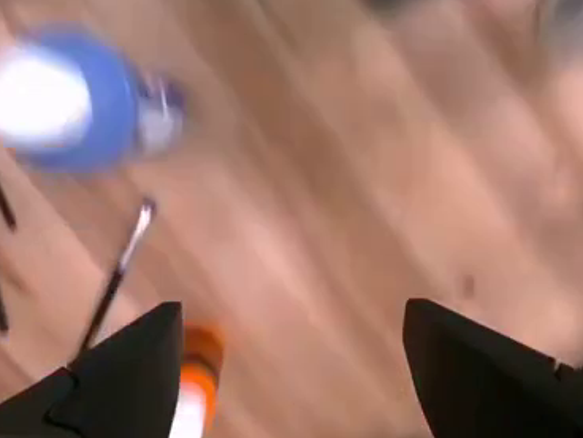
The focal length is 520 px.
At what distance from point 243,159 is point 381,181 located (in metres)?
0.086

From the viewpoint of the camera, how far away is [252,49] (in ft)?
1.002

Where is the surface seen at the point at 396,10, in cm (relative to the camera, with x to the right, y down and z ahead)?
(6.1, -12.1, 30.6)

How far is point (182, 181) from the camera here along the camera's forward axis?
0.316 m

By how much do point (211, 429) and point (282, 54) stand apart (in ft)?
0.815

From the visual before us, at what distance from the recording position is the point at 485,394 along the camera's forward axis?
0.077 meters

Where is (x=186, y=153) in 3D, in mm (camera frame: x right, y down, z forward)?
(-65, -40, 313)

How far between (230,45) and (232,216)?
103 mm

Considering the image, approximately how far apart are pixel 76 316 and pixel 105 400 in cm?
29.1

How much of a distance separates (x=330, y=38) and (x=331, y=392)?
0.738 ft

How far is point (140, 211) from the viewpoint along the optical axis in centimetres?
31.7

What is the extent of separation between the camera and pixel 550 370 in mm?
74

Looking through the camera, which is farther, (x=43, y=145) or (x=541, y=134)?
(x=541, y=134)

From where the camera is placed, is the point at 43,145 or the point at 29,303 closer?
the point at 43,145

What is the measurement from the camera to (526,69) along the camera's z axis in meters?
0.316

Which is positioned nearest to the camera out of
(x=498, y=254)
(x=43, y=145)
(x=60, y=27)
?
(x=43, y=145)

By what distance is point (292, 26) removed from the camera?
0.305 m

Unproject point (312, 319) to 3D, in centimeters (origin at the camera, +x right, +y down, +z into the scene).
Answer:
(1.3, 6.5, 33.4)

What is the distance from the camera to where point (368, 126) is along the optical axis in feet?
1.039

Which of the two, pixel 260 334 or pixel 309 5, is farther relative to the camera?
pixel 260 334

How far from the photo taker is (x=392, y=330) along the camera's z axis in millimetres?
339

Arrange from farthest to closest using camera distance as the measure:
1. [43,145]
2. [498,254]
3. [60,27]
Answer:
[498,254], [60,27], [43,145]

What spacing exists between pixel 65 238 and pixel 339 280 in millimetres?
177
